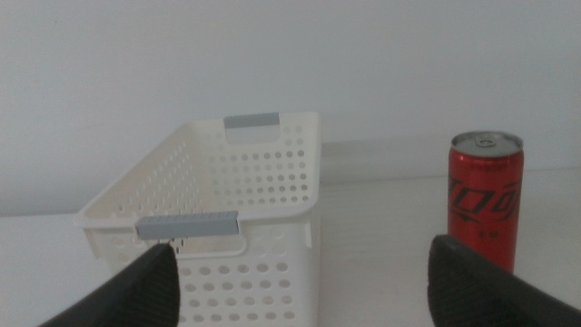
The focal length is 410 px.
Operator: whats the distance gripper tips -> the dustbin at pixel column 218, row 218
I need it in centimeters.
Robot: 17.5 cm
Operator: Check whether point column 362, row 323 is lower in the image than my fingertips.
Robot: yes
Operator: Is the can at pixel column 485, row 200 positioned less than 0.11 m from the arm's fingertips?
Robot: no
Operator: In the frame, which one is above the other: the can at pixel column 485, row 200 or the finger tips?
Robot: the can at pixel column 485, row 200
